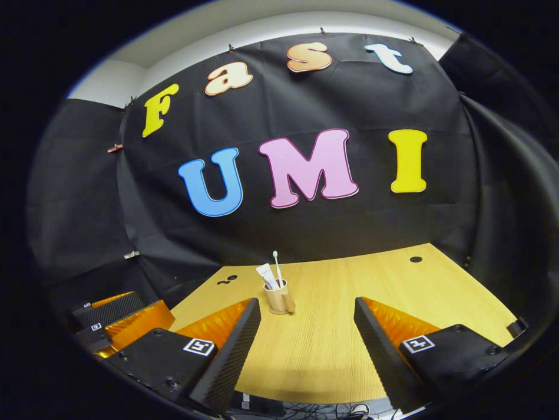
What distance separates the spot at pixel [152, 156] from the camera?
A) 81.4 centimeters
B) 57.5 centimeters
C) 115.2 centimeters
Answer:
A
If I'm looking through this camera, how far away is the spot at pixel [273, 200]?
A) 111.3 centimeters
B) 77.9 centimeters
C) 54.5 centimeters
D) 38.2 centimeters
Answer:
B
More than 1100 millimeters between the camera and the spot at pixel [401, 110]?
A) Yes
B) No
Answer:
B
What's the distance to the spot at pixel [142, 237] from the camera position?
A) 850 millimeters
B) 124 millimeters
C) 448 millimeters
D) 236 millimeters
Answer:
A
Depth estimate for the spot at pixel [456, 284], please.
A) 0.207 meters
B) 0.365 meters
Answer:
B
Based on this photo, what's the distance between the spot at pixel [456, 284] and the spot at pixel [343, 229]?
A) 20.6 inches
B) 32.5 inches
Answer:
A
